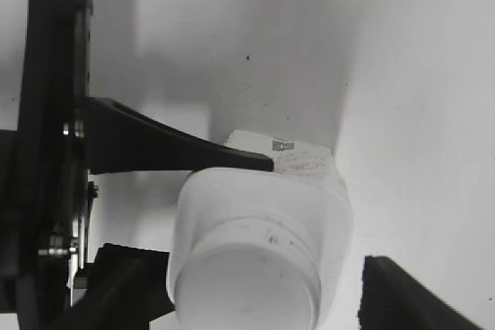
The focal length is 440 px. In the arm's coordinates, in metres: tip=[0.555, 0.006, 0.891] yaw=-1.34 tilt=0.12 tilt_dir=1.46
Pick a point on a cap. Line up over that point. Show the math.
Cap: pixel (245, 309)
Spot straight below the gripper: (256, 291)
Offset right in the picture ≈ -0.002 m
Offset up in the picture ≈ 0.000 m
Picture right, in the arm's axes = (cos(yaw), sin(yaw)) = (cos(-1.34), sin(-1.34)) = (0.229, -0.973)
Picture up, in the arm's axes = (-sin(yaw), cos(yaw)) = (0.973, 0.229)
Move = offset right × picture right + offset up × picture up = -0.002 × (0.229, -0.973) + 0.000 × (0.973, 0.229) = (0.000, 0.002) m
Target = tip + move = (0.555, 0.006) + (0.000, 0.002) = (0.555, 0.008) m
Length of the move = √(0.000² + 0.002²) = 0.002 m
Lined up to begin with (within 0.02 m)? 0.002 < 0.02, so yes
